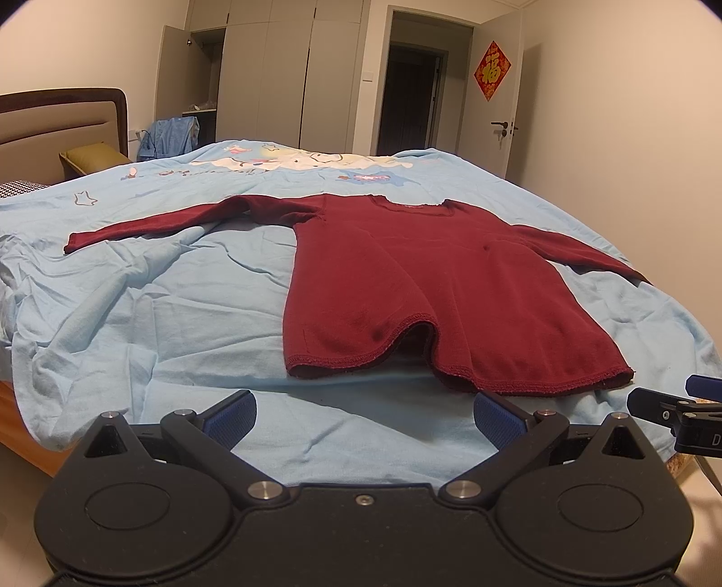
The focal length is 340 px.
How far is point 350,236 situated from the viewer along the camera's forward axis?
17.47 inches

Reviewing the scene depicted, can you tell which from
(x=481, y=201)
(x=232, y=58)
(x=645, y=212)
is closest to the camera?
(x=481, y=201)

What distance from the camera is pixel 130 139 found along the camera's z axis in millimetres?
1934

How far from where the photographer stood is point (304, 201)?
614mm

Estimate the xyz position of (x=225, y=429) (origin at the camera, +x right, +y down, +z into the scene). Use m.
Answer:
(-0.050, 0.043, 0.109)

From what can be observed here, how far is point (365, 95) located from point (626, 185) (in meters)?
2.25

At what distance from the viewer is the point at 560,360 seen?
0.885 ft

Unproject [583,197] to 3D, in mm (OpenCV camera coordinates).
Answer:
(1428, -737, 1775)

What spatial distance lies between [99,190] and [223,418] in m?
0.94

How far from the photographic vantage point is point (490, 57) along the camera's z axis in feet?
6.82

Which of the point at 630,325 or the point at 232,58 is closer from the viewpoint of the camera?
the point at 630,325

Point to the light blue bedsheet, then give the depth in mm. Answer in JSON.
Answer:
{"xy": [158, 316], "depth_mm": 273}

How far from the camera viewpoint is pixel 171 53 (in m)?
1.97

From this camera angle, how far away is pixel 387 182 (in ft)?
3.09

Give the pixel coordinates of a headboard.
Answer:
(59, 122)

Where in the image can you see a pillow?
(90, 158)

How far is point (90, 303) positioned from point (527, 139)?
303.3cm

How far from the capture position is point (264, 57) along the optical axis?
2.28m

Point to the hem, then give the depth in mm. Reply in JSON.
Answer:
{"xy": [411, 321], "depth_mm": 250}

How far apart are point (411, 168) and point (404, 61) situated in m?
3.54

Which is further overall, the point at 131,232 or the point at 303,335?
the point at 131,232
